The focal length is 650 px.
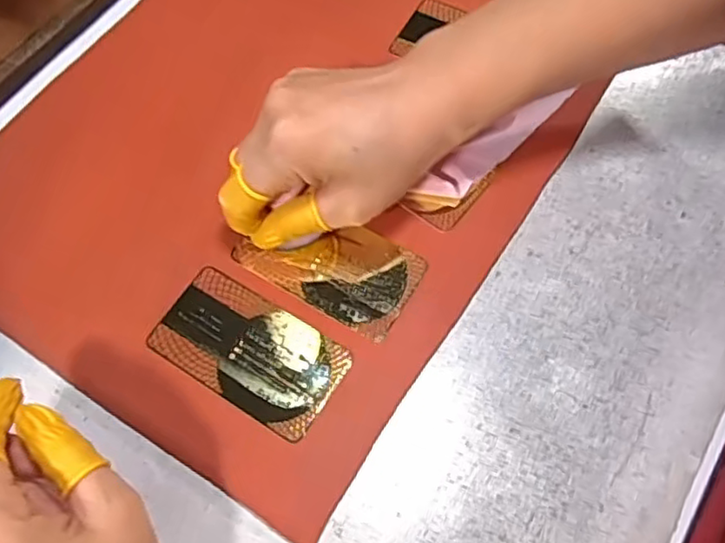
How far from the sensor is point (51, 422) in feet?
0.775

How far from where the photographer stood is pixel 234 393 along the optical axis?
11.38 inches

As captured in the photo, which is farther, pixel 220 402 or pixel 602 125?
pixel 602 125

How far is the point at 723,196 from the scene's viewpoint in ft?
1.139

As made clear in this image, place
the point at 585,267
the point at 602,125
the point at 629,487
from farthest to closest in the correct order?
the point at 602,125 → the point at 585,267 → the point at 629,487

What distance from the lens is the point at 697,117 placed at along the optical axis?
37.1 centimetres

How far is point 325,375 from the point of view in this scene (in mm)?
294

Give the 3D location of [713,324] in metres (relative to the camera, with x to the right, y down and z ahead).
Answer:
(0.166, 0.025, 0.318)

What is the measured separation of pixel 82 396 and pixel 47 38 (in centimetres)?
20.6

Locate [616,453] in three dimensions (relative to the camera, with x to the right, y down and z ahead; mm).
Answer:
(111, 79, 290)

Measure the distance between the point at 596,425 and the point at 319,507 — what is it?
128mm

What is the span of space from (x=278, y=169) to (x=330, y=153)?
0.023 m

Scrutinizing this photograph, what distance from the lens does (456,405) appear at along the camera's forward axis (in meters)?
0.297

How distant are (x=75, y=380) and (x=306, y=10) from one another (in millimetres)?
298

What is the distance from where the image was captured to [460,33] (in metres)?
0.289

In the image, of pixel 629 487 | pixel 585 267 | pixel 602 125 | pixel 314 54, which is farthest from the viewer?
pixel 314 54

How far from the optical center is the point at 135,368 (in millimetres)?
294

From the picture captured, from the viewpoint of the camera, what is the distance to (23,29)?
349mm

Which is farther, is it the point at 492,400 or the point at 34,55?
the point at 34,55

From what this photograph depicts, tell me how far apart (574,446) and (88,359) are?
0.223 meters

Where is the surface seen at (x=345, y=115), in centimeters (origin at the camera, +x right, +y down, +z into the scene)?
(-0.7, -6.5, 27.3)

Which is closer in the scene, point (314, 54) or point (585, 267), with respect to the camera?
point (585, 267)

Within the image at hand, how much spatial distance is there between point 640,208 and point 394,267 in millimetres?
134
